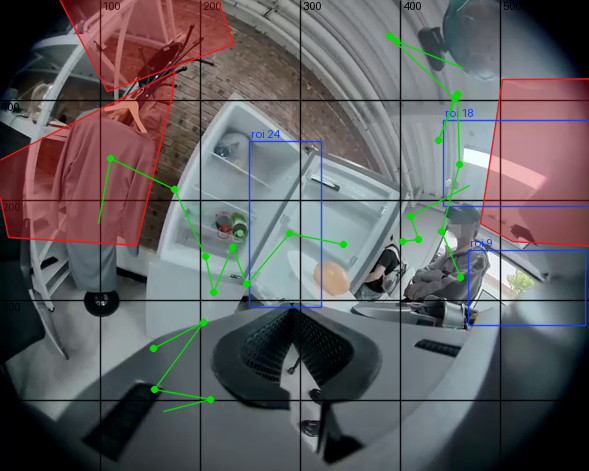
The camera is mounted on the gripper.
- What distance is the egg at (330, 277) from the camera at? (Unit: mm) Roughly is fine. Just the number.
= 184
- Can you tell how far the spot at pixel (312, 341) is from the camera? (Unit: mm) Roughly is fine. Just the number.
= 79
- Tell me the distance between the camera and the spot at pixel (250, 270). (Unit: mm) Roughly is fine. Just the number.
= 685
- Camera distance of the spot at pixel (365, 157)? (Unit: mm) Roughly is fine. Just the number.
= 1620
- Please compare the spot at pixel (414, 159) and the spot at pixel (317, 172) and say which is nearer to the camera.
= spot at pixel (317, 172)
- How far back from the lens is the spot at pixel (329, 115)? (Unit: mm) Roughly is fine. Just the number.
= 1156
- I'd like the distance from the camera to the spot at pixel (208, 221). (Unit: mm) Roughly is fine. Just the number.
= 907
